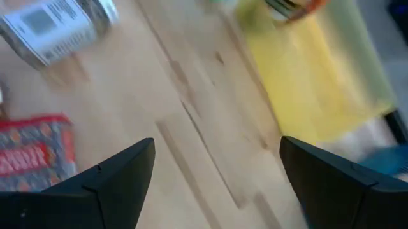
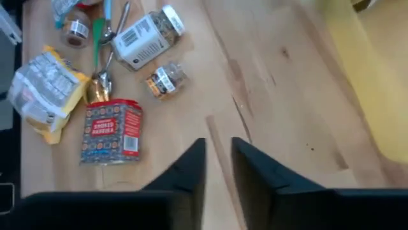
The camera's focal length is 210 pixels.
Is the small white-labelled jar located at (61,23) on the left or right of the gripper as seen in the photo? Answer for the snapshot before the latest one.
I'd say left.
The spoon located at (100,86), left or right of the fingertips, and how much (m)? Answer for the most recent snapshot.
About 0.171 metres to the left.
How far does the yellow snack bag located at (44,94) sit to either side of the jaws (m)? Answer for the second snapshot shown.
Probably 0.252 metres to the left.
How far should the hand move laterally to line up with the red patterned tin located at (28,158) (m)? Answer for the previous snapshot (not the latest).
0.163 metres to the left.
